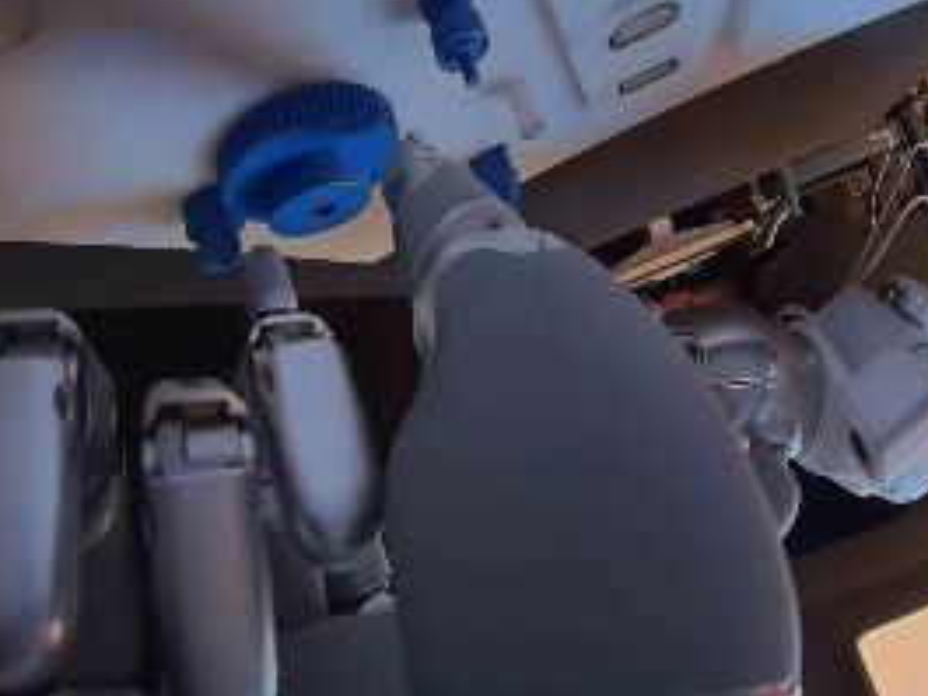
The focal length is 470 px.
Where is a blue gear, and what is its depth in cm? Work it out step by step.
Position in the image: (299, 162)
Opposite edges: (223, 189), (396, 132)
Apparent size = sqrt((396 - 223)^2 + (189 - 132)^2) = 182 px
Physical size: about 5.5 cm
Distance from the camera = focal length * physical size / apparent size = 470 * 5.5 / 182 = 14.2 cm
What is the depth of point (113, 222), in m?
0.148
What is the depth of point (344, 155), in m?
0.141
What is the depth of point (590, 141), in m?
0.232
